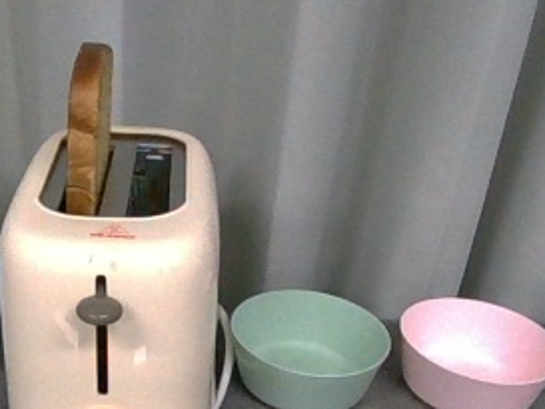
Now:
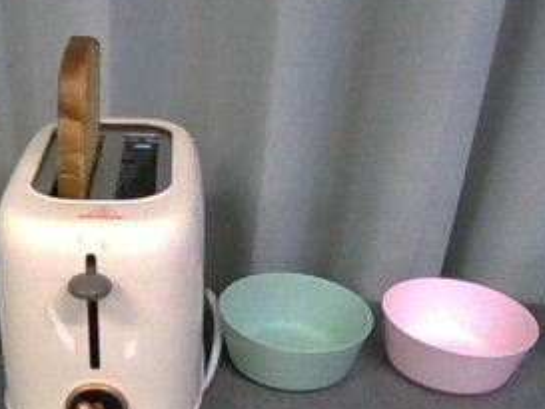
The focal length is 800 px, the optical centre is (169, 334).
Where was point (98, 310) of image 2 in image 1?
[108, 334]
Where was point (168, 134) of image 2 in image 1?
[182, 146]
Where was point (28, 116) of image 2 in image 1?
[35, 119]
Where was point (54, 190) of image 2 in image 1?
[63, 204]
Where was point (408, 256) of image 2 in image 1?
[426, 273]
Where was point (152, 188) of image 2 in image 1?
[165, 204]
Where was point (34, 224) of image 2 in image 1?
[42, 241]
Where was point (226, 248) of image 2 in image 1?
[237, 262]
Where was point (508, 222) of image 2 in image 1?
[530, 241]
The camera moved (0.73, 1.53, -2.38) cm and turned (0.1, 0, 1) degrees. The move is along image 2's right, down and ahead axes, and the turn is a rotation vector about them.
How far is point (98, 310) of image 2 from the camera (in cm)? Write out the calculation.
Same point in image 1: (108, 334)
Lens distortion: small
Corrected for the turn = (108, 334) rotated by (-0.1, 0, -1) degrees = (108, 336)
Parallax in y = 336 - 310 = 26 px
Pixels from centre = 336 - 334 = 2 px
Depth = (focal length * move down - pixels from centre * move ahead) / parallax = (800 * 1.53 - 2 * (-2.38)) / 26 = (1224 - (-4.76)) / 26 = 1228.76 / 26 = 47.3 cm
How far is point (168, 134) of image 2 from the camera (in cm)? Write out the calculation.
Same point in image 1: (182, 146)
Lens distortion: small
Corrected for the turn = (182, 146) rotated by (-0.1, 0, -1) degrees = (179, 147)
Parallax in y = 147 - 134 = 13 px
Pixels from centre = 147 - 334 = -187 px
Depth = (focal length * move down - pixels from centre * move ahead) / parallax = (800 * 1.53 - (-187) * (-2.38)) / 13 = (1224 - 445.06) / 13 = 778.94 / 13 = 59.9 cm
